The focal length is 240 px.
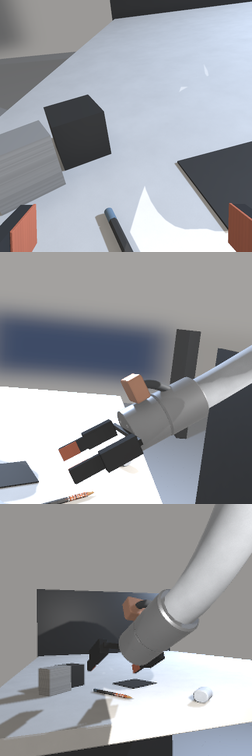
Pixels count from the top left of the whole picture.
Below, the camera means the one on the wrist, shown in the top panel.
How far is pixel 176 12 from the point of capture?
1.178m

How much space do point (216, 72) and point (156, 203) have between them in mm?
323

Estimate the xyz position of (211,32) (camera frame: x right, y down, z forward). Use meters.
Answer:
(0.250, -0.275, 0.732)

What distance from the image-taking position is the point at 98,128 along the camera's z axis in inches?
10.16

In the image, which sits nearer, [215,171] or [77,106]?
[215,171]

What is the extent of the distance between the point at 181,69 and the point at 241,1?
908 millimetres

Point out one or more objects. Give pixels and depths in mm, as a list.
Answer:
- tile [236, 179]: 225 mm
- block [18, 165]: 208 mm

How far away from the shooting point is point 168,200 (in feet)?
0.704

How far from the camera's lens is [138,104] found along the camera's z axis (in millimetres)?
382

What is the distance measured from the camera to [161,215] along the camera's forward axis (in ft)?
0.664

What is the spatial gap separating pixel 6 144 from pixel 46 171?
0.045 metres

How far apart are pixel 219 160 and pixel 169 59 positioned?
36.0 centimetres

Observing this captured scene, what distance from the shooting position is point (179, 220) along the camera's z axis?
0.196 metres

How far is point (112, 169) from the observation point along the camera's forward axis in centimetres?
25.6

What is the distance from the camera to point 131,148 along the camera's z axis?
0.285 metres

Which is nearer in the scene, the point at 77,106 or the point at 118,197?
the point at 118,197

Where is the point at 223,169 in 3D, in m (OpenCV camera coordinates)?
(0.092, 0.042, 0.236)
